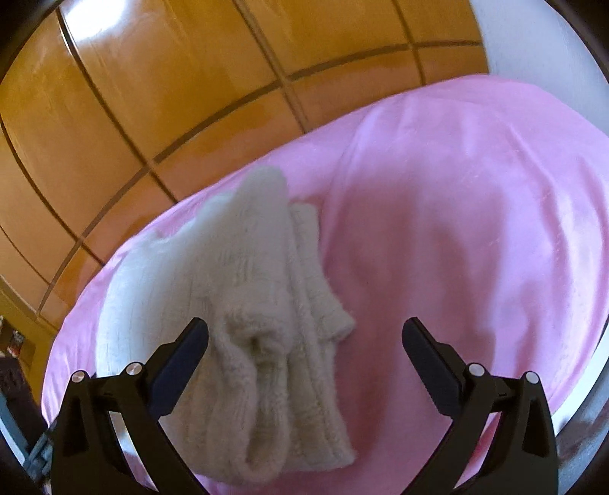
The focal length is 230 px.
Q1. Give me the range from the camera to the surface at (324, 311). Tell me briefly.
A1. In camera coordinates, the surface at (324, 311) has a depth of 13.3 centimetres.

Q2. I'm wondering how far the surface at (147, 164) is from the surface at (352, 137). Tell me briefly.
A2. distance from the surface at (352, 137) to the surface at (147, 164) is roughly 45.6 centimetres

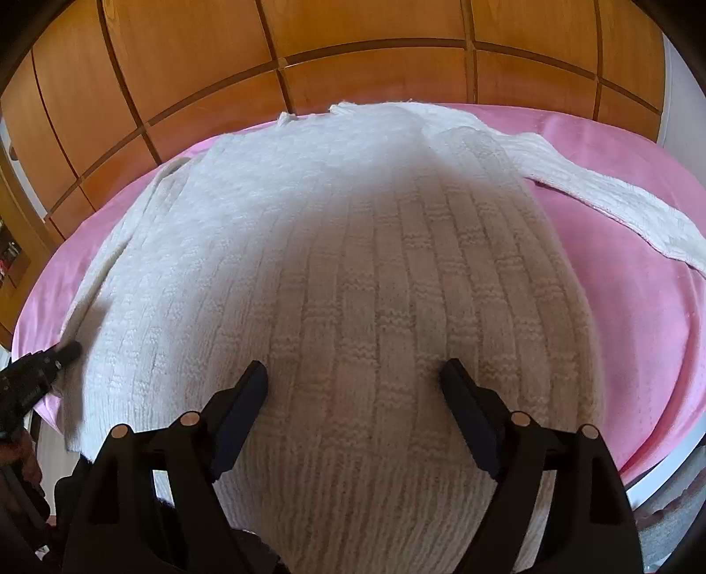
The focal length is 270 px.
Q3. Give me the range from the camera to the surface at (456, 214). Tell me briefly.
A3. In camera coordinates, the surface at (456, 214) has a depth of 14.6 centimetres.

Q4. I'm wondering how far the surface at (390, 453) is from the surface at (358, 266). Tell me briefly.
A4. distance from the surface at (358, 266) to the surface at (390, 453) is roughly 8.7 centimetres

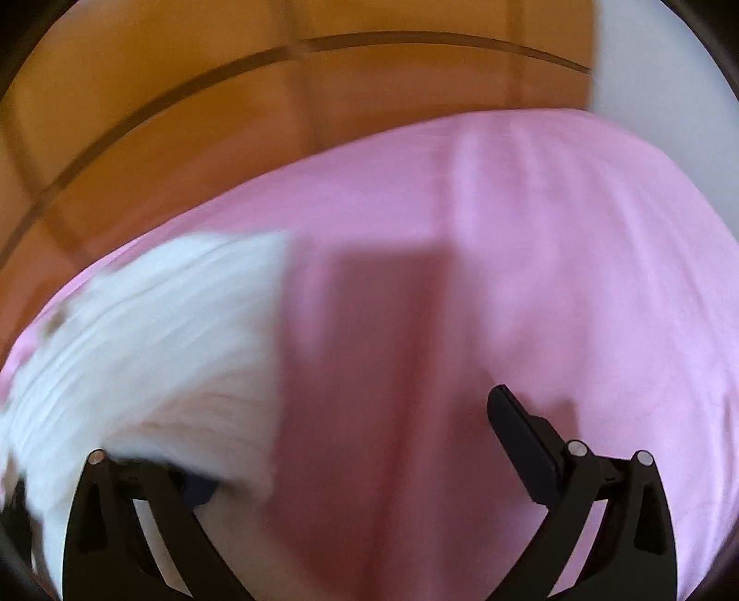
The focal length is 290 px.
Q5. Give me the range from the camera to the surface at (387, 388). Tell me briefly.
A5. In camera coordinates, the surface at (387, 388) has a depth of 12.4 centimetres.

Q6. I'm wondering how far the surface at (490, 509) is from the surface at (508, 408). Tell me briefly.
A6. distance from the surface at (508, 408) to the surface at (490, 509) is roughly 4.3 centimetres

